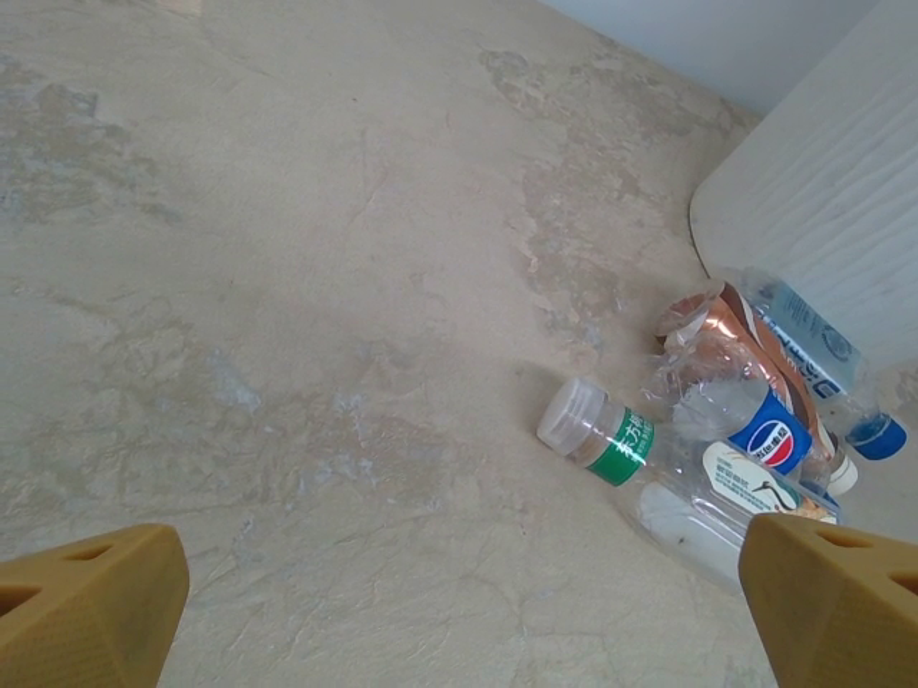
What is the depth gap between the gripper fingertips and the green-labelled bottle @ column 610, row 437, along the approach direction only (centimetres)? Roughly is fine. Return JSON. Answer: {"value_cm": 16}
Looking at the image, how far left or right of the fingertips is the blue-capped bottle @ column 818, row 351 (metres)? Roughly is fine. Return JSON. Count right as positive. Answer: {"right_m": 0.25}
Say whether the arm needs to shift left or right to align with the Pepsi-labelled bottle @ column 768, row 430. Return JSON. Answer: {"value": "right"}
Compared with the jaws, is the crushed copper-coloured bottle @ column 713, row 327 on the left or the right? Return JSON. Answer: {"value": "right"}
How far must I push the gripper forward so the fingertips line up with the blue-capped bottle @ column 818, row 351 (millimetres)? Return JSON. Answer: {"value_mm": 267}
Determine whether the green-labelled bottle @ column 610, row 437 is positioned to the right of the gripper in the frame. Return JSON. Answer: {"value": true}
